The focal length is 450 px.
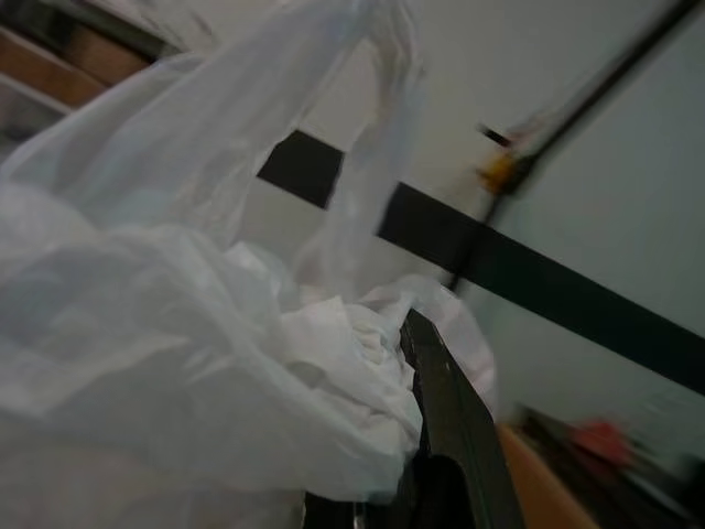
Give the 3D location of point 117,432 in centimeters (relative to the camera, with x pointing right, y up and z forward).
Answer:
(-4.1, -3.0, 7.7)

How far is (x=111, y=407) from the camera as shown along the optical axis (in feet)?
0.253

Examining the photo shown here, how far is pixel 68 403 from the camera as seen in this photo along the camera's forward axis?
0.250 feet

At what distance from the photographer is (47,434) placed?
0.249 feet

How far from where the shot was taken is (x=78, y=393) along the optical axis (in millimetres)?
77

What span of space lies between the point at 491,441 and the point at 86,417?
6.7cm

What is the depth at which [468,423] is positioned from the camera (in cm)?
6.5

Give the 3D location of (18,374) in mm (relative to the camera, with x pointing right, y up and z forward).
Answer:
(-57, -20, 76)

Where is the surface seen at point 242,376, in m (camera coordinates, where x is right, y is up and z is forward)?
(-0.018, -0.019, 0.071)

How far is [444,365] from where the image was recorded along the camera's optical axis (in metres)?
0.074

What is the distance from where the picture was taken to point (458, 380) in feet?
0.235

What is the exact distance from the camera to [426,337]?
0.083 meters

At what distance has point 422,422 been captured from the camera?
68 mm

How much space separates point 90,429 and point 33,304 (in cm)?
2.4

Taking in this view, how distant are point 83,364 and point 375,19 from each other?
9.2cm
